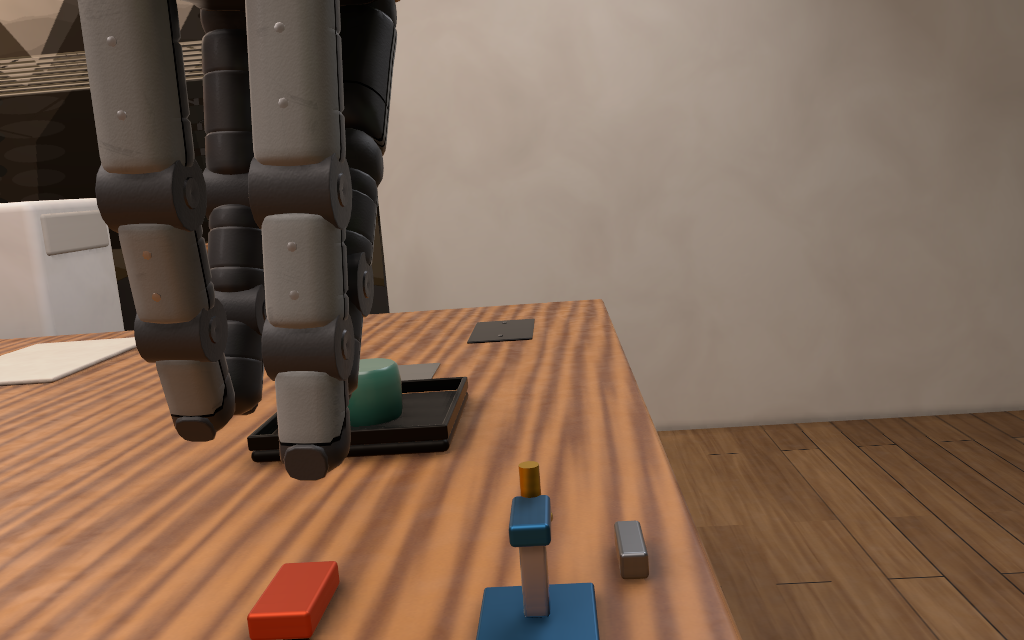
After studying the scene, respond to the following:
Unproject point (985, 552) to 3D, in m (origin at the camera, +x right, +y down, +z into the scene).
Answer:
(1.266, 0.622, 2.213)

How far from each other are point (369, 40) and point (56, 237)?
2727 millimetres

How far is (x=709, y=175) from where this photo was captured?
10.665ft

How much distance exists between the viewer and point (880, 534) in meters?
2.36

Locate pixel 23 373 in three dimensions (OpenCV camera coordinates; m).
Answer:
(-1.028, 0.113, 1.742)

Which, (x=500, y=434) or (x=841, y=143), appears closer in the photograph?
(x=500, y=434)

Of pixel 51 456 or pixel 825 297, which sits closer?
pixel 51 456

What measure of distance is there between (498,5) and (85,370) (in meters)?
2.10

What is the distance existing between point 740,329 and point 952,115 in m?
1.14

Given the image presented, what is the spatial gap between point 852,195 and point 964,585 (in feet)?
5.45

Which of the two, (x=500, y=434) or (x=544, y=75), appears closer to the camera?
(x=500, y=434)

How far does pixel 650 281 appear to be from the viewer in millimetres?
3333

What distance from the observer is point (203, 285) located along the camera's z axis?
0.642 feet

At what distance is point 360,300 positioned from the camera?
0.648 feet

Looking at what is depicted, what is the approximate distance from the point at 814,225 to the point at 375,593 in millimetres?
2939

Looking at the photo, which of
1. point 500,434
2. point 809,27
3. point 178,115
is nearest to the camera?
point 178,115

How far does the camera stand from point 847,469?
9.406 feet

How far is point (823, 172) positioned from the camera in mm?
3228

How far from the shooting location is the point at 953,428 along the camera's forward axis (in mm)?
3199

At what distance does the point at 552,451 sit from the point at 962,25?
294.1 centimetres

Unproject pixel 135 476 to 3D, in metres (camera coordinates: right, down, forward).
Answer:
(-0.481, 0.200, 1.058)

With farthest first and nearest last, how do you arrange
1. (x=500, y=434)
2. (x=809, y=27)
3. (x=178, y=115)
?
(x=809, y=27)
(x=500, y=434)
(x=178, y=115)

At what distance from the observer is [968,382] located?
3.34m
